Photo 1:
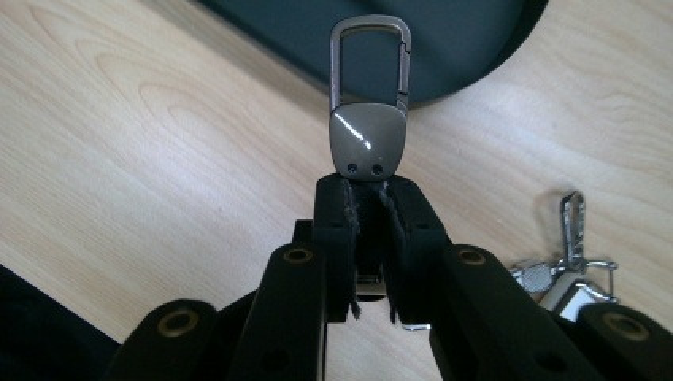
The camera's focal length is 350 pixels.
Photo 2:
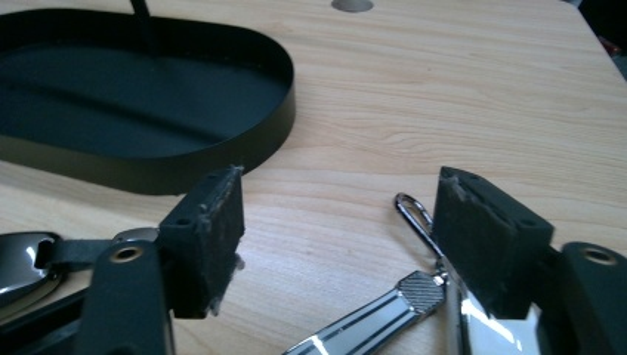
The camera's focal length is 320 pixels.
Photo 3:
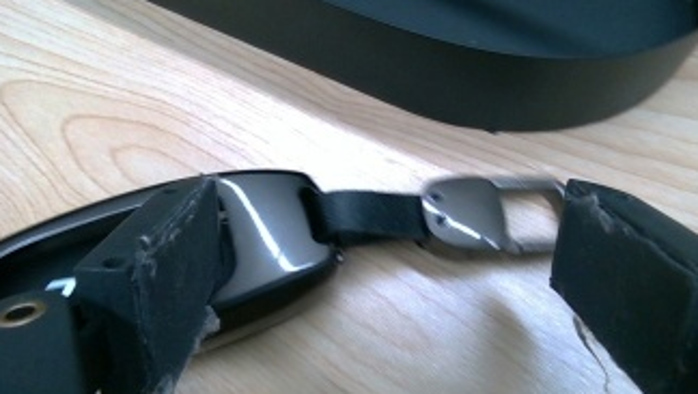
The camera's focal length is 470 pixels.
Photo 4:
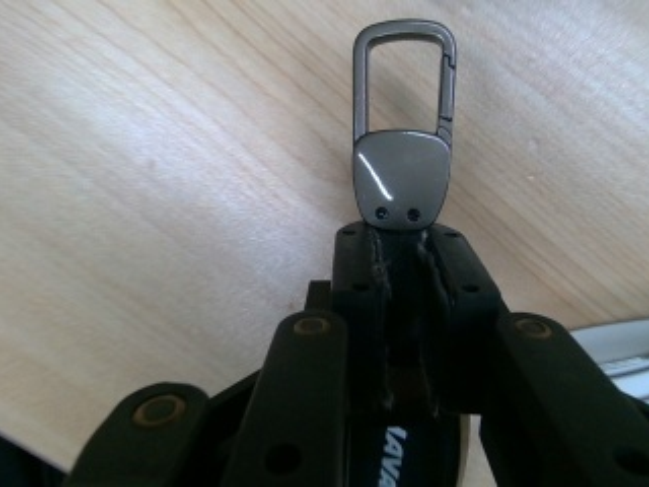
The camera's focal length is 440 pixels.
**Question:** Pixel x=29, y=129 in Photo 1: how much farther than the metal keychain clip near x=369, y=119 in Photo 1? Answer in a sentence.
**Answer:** The difference in camera distance, pixel x=29, y=129 in Photo 1 minus the metal keychain clip near x=369, y=119 in Photo 1, is 10.9cm.

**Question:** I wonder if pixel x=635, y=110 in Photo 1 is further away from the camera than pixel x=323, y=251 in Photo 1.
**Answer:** Yes

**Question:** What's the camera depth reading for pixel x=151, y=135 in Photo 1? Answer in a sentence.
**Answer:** From where the picture was taken, pixel x=151, y=135 in Photo 1 is about 20.1cm away.

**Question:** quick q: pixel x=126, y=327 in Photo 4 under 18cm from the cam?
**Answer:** Yes

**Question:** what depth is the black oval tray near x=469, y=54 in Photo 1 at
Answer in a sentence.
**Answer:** The black oval tray near x=469, y=54 in Photo 1 sits 19.2cm from the camera.

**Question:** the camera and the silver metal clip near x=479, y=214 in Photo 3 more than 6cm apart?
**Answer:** Yes

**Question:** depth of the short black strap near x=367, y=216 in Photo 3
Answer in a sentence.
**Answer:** The distance from the camera to the short black strap near x=367, y=216 in Photo 3 is 11.4cm.

